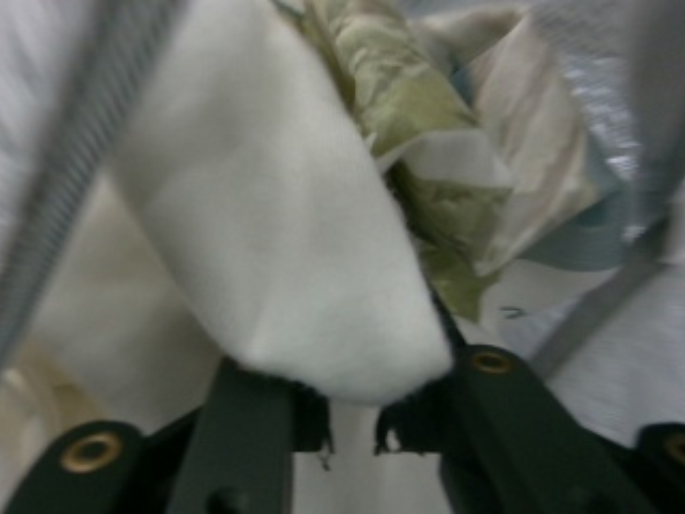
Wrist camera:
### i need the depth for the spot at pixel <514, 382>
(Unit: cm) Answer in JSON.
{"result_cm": 6.6}

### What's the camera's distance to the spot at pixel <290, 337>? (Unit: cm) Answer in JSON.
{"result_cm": 6.5}

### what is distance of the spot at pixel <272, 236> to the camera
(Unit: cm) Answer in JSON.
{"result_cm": 6.6}

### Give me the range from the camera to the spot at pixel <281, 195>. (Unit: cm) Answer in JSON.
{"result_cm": 6.7}

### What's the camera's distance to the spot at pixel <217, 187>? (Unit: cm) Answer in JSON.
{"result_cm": 6.8}

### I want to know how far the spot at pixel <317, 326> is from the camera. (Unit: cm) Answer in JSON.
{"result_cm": 6.5}

